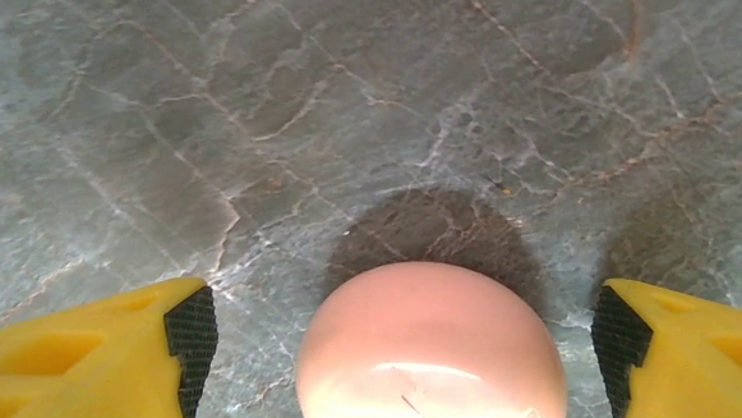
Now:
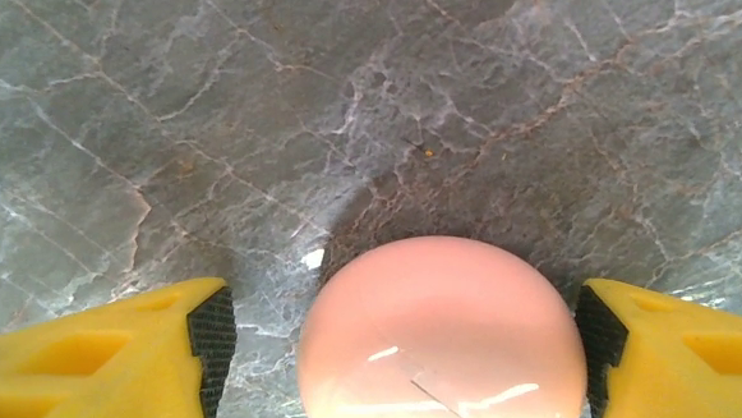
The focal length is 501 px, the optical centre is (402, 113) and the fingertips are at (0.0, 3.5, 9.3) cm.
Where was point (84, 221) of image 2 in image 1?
[179, 224]
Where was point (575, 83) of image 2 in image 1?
[659, 138]
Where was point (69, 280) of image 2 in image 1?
[161, 274]
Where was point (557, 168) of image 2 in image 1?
[632, 215]
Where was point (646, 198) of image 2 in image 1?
[721, 252]
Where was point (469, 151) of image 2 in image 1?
[546, 192]
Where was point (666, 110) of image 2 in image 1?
out of view
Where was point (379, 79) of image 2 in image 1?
[466, 120]
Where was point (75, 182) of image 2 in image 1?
[174, 188]
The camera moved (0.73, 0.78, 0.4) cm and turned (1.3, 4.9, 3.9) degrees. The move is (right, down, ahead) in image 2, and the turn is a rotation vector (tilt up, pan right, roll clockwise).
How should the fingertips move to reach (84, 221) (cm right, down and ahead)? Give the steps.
Match in image 1: (179, 224)
Lens distortion: small
Corrected for the turn = (179, 224) rotated by (-1.3, -4.9, -3.9) degrees = (133, 258)
Disparity in x = 133 - 84 = 49 px
Pixels from centre = 133 - 402 = -269 px
Depth = (focal length * move right - pixels from centre * move ahead) / disparity = (501 * 0.73 - (-269) * 0.4) / 49 = (365.73 - (-107.6)) / 49 = 473.33 / 49 = 9.7 cm
Right of the camera = (x - centre x) * depth / focal length = (84 - 402) * 9.7 / 501 = -6.2 cm
Down from the camera = (y - centre y) * depth / focal length = (221 - 113) * 9.7 / 501 = 2.1 cm
From the fingertips = (right, down, depth) - fingertips = (-6.2, 2.1, 9.7) - (0.0, 3.5, 9.3) = (-6.2, -1.4, 0.4) cm
Would the fingertips close on that exact spot? no
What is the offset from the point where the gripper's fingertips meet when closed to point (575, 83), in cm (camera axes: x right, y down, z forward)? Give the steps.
Match in image 1: (659, 138)
Lens distortion: small
Corrected for the turn = (659, 138) rotated by (-1.3, -4.9, -3.9) degrees = (609, 133)
Disparity in y = 133 - 83 = 50 px
Pixels from centre = 133 - 113 = 20 px
Depth = (focal length * move down - pixels from centre * move ahead) / disparity = (501 * 0.78 - 20 * 0.4) / 50 = (390.78 - 8) / 50 = 382.78 / 50 = 7.7 cm
Right of the camera = (x - centre x) * depth / focal length = (575 - 402) * 7.7 / 501 = 2.7 cm
Down from the camera = (y - centre y) * depth / focal length = (83 - 113) * 7.7 / 501 = -0.5 cm
From the fingertips = (right, down, depth) - fingertips = (2.7, -0.5, 7.7) - (0.0, 3.5, 9.3) = (2.7, -4.0, -1.6) cm
Would the fingertips close on that exact spot? no
